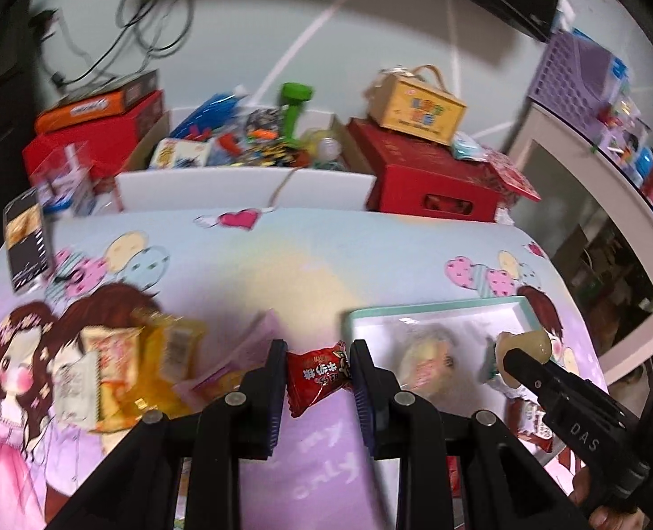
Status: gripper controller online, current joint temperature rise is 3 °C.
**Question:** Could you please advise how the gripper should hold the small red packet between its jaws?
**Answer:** Gently, without crushing it

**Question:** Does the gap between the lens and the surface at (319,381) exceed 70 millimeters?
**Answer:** yep

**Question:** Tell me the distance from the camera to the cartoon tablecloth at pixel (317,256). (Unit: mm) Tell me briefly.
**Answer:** 337 millimeters.

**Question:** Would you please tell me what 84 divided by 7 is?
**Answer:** It is 12

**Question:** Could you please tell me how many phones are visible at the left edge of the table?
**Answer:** Just one

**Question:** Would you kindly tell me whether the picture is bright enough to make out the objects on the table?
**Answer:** Yes, the scene is bright enough to make out the objects on the table clearly.

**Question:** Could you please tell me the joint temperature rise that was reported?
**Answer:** The reported joint temperature rise is 3 °C.

